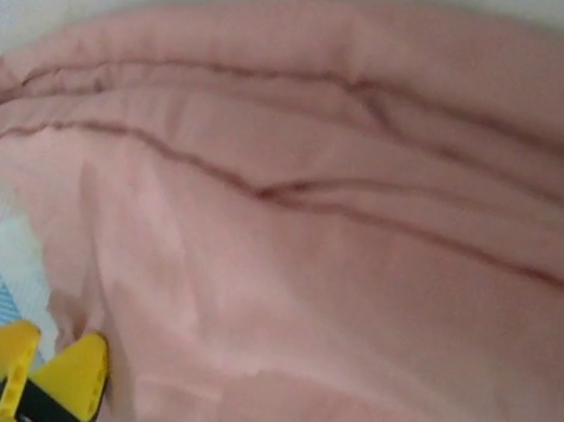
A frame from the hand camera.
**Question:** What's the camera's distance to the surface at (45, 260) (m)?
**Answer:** Looks like 0.446 m.

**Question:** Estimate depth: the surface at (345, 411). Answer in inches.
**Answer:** That's 8.7 in.

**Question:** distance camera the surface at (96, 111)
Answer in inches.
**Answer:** Roughly 9.8 in from the viewpoint.

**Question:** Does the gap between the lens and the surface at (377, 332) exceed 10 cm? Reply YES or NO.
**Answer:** YES

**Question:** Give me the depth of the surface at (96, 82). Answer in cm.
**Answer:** Looks like 27.7 cm.

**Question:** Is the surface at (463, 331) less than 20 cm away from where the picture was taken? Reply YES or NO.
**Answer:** YES

